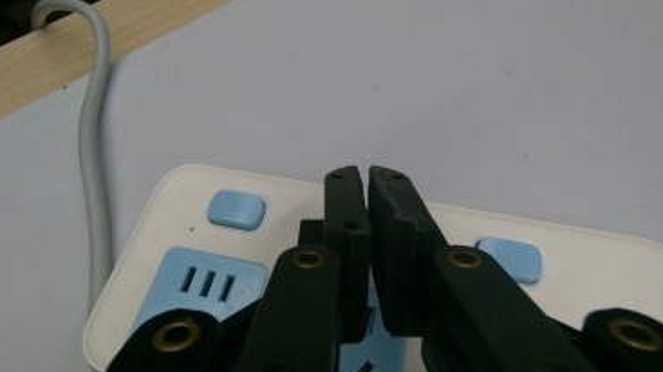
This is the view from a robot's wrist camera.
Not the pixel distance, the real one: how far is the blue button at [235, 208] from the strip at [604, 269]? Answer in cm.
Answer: 11.1 centimeters
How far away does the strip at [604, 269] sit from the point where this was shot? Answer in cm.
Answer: That's 11.1 centimeters.
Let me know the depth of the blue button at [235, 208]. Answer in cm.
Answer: The blue button at [235, 208] sits about 12.6 centimeters away.
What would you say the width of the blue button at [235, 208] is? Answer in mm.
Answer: I'd say 12 millimeters.
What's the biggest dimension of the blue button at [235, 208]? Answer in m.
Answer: 0.018 meters end to end.
